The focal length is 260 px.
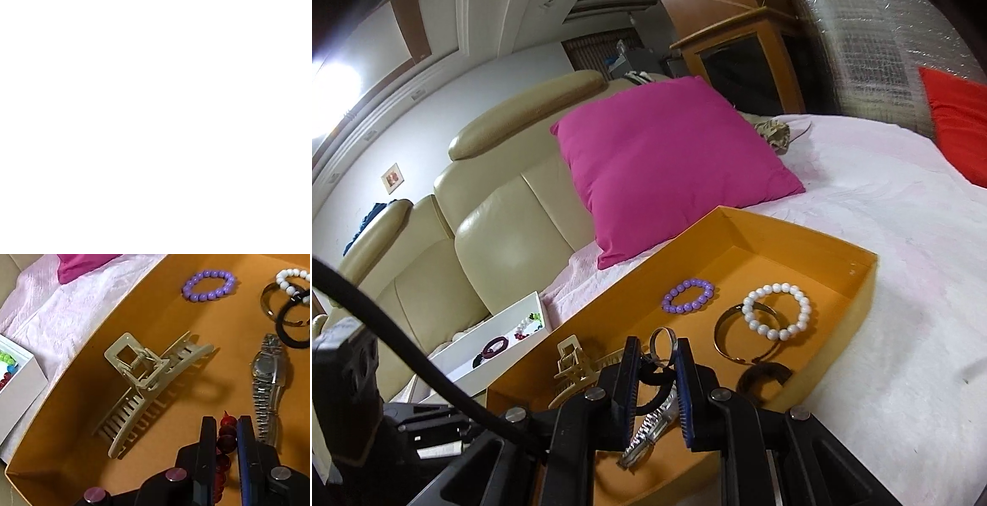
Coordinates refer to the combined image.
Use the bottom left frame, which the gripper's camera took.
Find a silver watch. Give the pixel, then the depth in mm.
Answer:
(267, 380), 196 mm

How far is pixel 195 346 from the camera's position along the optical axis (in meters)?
0.228

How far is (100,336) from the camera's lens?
197 millimetres

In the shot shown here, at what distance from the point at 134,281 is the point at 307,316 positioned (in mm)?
206

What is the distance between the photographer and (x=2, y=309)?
0.324 meters

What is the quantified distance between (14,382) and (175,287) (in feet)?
0.624

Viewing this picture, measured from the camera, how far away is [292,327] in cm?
22.4

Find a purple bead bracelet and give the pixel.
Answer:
(209,286)

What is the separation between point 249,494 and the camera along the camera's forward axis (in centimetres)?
7.0

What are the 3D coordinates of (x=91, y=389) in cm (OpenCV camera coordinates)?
(-5.2, 0.8, 20.6)

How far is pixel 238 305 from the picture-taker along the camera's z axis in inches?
9.88

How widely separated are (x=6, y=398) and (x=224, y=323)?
0.732 ft

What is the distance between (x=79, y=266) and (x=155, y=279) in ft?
0.545

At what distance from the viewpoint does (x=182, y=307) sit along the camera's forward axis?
0.870 ft

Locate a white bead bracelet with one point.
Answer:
(293,280)

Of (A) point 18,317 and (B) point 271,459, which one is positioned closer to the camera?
(B) point 271,459

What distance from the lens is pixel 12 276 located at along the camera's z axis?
329 mm

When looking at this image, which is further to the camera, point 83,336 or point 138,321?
point 83,336

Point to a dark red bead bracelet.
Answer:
(226, 448)

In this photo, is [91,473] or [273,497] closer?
[273,497]

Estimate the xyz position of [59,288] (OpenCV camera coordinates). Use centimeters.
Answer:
(-14.0, -12.1, 33.3)
